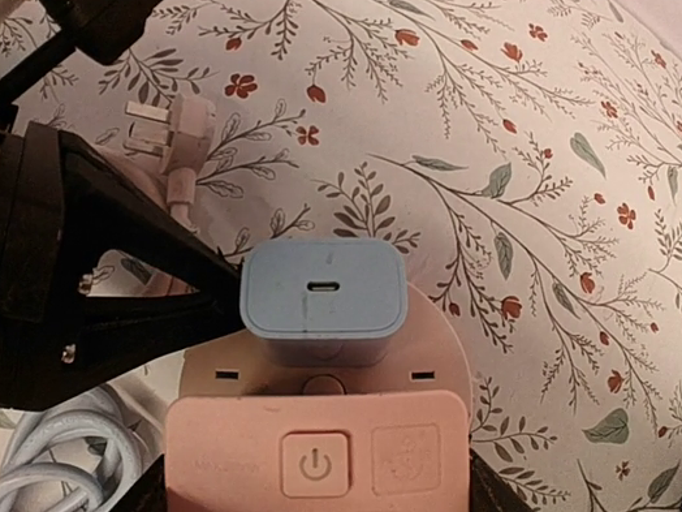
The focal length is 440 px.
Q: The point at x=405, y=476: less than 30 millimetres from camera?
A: no
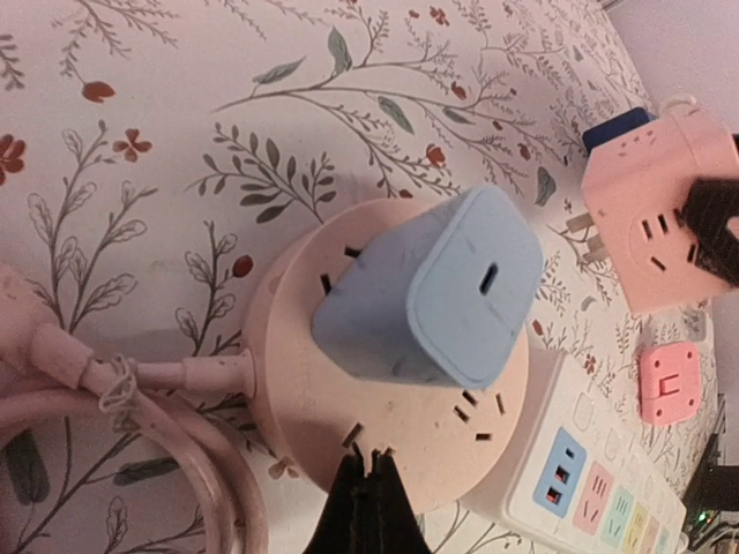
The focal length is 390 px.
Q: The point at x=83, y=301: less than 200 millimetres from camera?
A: yes
